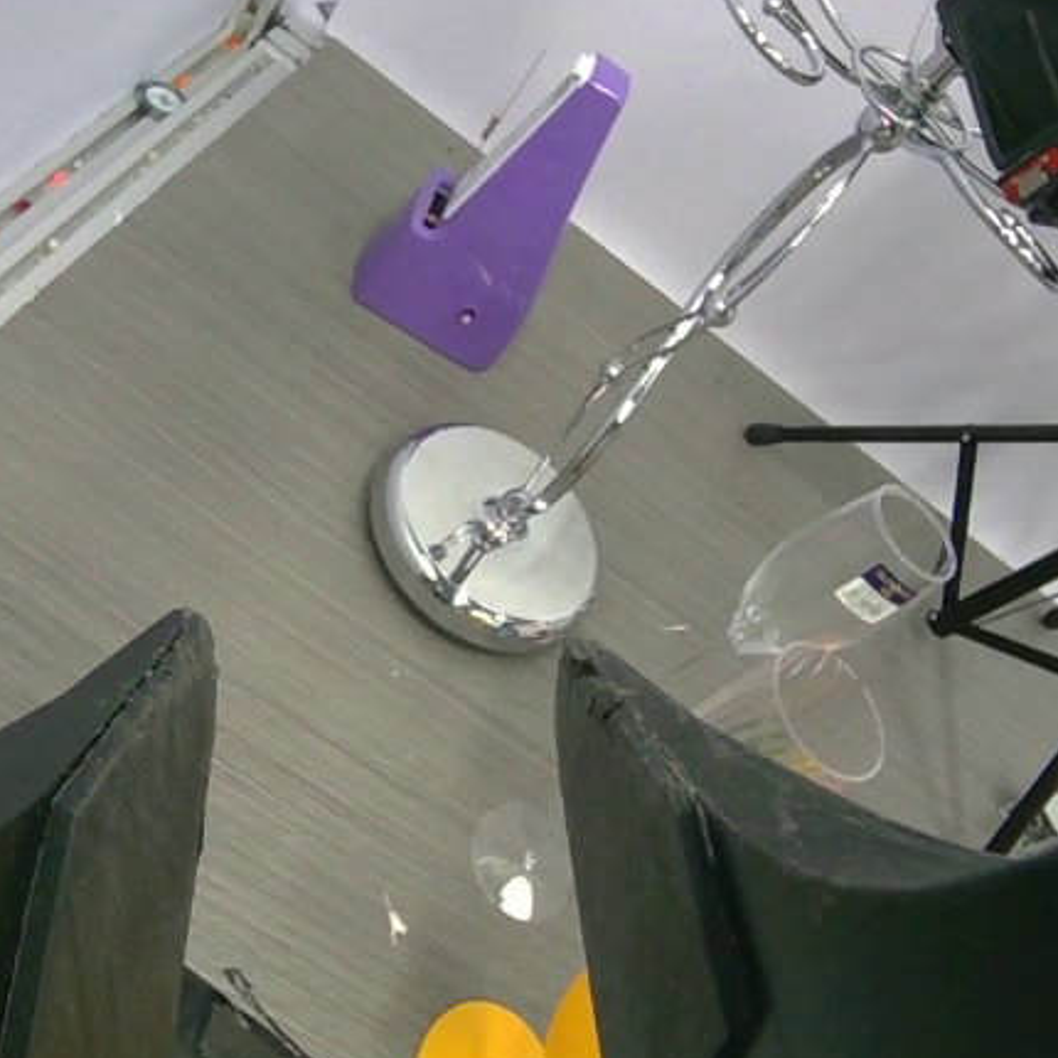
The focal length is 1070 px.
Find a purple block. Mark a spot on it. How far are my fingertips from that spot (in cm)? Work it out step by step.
Where the fingertips would meet: at (385, 656), depth ≈ 14.9 cm
Purple block: at (498, 190), depth ≈ 63.1 cm
Forward = object depth − fingertip depth = 63.1 − 14.9 = 48.2 cm
Right of the fingertips ≈ 5.7 cm
Down from the fingertips ≈ -21.7 cm
Straight-line distance = √(forward² + right² + down²) = √(48.2² + 5.7² + (-21.7)²) = 53.2 cm
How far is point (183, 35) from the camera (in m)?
0.782
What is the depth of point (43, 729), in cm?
10.3
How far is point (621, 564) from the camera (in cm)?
69.4
